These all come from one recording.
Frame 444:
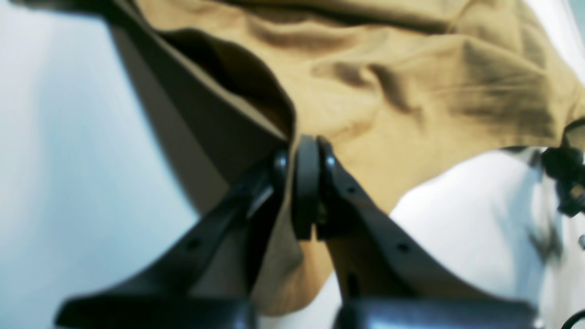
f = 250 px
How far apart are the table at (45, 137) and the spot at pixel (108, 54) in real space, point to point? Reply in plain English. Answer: They're about 5.3 centimeters apart.
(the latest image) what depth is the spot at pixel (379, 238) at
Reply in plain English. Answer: Roughly 6.4 centimeters from the viewpoint.
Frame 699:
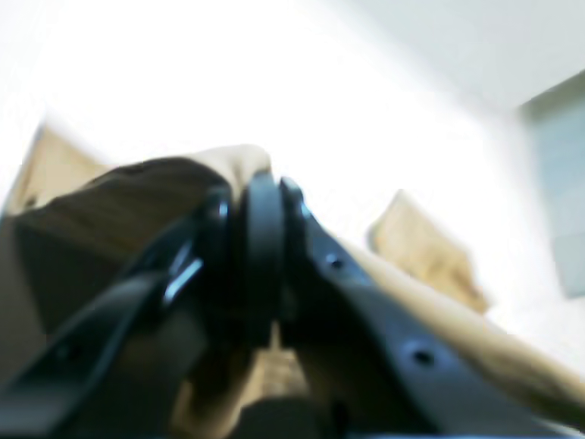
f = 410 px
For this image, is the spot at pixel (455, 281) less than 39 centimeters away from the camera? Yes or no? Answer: no
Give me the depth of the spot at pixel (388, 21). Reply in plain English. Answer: It's roughly 65.3 centimeters from the lens.
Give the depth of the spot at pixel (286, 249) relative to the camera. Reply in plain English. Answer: The depth is 9.8 centimeters.
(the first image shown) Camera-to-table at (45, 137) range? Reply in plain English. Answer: Close to 12.2 centimeters.
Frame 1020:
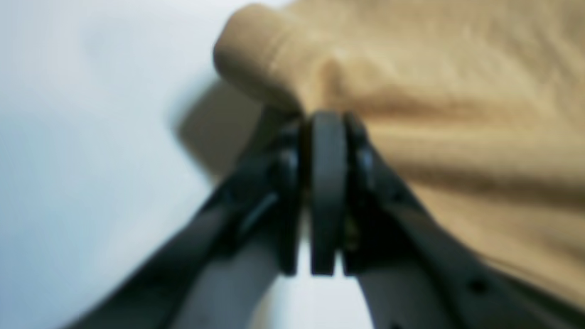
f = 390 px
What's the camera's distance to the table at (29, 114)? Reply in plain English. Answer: Looks like 14.9 centimeters.
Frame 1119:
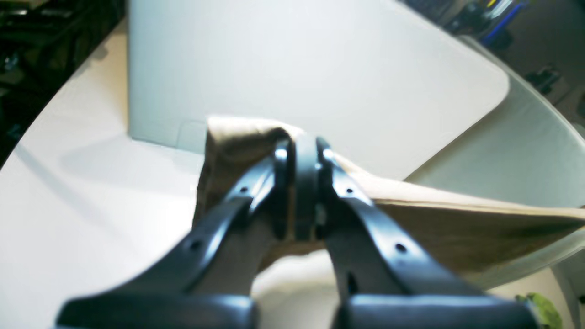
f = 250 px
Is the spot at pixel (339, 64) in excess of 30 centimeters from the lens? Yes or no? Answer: yes
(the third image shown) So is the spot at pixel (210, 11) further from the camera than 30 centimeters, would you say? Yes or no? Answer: no
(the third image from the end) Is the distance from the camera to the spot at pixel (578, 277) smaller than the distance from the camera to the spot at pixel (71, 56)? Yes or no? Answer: no
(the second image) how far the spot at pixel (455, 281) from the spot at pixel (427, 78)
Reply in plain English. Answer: My estimate is 34.6 centimeters.
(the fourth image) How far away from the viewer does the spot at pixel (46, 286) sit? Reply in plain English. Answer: Approximately 34.3 centimeters.
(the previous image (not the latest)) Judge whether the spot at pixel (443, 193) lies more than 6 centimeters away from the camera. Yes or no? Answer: yes
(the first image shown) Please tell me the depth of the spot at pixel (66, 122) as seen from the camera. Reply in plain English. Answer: Somewhere near 12.5 centimeters.
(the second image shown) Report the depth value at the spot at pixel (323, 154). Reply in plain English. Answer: The camera is 50.9 centimeters from the spot at pixel (323, 154).
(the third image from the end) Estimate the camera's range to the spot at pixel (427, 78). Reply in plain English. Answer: About 72.1 centimeters from the camera.
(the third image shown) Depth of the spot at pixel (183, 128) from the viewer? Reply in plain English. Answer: Estimated at 15.2 centimeters.
